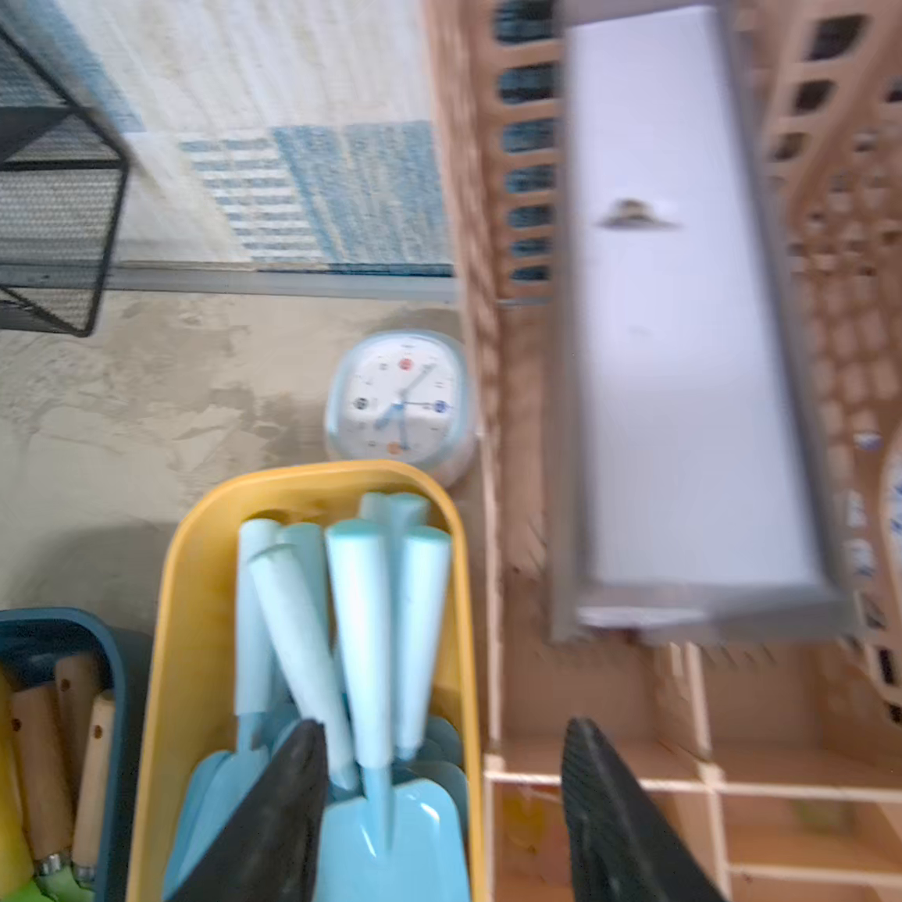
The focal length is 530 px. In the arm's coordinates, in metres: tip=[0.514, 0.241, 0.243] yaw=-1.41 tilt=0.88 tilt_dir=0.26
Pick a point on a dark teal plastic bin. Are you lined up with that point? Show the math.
Dark teal plastic bin: pixel (2, 629)
Going straight down, the gripper lands at: (487, 734)
Gap right in the image ≈ -0.280 m
Gap up in the image ≈ 0.046 m
Image right, in the arm's axes = (cos(yaw), sin(yaw)) = (cos(-1.41), sin(-1.41)) = (0.160, -0.987)
Image up, in the arm's axes = (-sin(yaw), cos(yaw)) = (0.987, 0.160)
Move = gap right · image right + gap up · image up = -0.280 · (0.160, -0.987) + 0.046 · (0.987, 0.160) = (0.001, 0.284) m
Target = tip + move = (0.514, 0.241) + (0.001, 0.284) = (0.515, 0.525) m
Length of the move = √(0.001² + 0.284²) = 0.284 m
Lined up (within 0.02 m)? 0.284 ≥ 0.02, so no
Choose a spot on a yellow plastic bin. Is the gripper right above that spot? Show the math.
Yellow plastic bin: pixel (309, 493)
Going straight down, the gripper lands at: (487, 734)
Gap right in the image ≈ -0.103 m
Gap up in the image ≈ 0.118 m
Image right, in the arm's axes = (cos(yaw), sin(yaw)) = (cos(-1.41), sin(-1.41)) = (0.160, -0.987)
Image up, in the arm's axes = (-sin(yaw), cos(yaw)) = (0.987, 0.160)
Move = gap right · image right + gap up · image up = -0.103 · (0.160, -0.987) + 0.118 · (0.987, 0.160) = (0.100, 0.121) m
Target = tip + move = (0.514, 0.241) + (0.100, 0.121) = (0.614, 0.362) m
Length of the move = √(0.100² + 0.121²) = 0.157 m
Lined up (within 0.02 m)? 0.157 ≥ 0.02, so no
